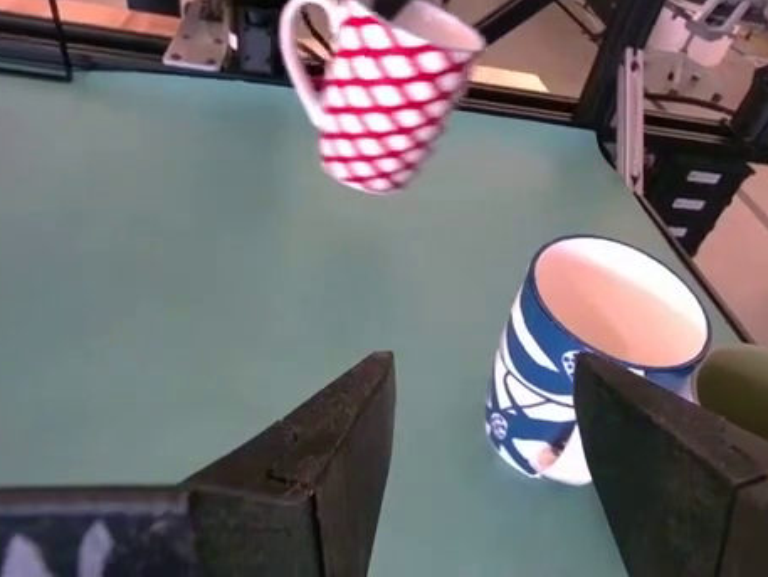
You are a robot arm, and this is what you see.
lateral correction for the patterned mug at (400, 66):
left
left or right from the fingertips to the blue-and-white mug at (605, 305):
right
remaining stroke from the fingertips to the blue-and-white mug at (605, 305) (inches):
6
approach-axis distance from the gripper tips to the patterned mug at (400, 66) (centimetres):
20
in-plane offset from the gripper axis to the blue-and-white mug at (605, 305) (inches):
3 right, then 2 down
